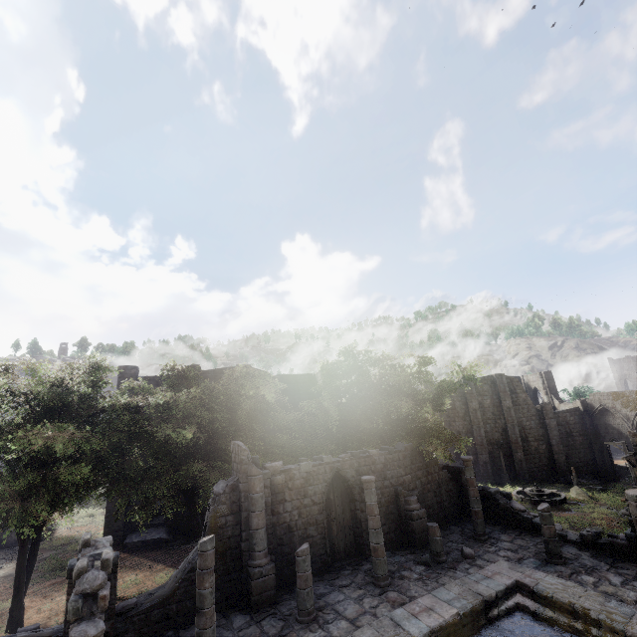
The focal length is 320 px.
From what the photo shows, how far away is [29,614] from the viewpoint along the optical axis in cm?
1416

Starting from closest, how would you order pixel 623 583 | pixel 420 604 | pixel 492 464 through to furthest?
pixel 420 604 < pixel 623 583 < pixel 492 464

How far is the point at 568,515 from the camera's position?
956 inches

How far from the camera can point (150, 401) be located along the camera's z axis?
15562mm

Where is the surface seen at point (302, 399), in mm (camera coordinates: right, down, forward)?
(-2025, 10004, 39281)

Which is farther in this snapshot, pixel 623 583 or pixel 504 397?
pixel 504 397

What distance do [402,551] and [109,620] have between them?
41.0ft

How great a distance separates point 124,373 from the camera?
2586cm

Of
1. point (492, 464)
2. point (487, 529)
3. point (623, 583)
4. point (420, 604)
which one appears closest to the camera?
point (420, 604)

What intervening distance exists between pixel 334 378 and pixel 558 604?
1391 centimetres

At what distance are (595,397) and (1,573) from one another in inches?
2220

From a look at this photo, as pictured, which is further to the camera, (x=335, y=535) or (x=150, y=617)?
(x=335, y=535)

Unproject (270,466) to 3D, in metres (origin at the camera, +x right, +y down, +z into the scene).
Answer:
(-2.19, 6.70, 14.45)

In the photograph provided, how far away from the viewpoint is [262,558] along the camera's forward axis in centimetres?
1269

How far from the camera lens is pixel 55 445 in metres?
11.2

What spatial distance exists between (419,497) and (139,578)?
1603 cm

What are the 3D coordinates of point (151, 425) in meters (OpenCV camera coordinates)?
(-9.09, 5.84, 17.38)

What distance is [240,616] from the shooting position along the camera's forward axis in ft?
38.5

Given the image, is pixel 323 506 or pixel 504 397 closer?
pixel 323 506

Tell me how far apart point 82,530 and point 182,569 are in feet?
68.7

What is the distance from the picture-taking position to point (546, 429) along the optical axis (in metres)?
38.9

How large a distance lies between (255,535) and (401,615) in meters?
5.88

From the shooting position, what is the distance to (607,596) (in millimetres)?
11320
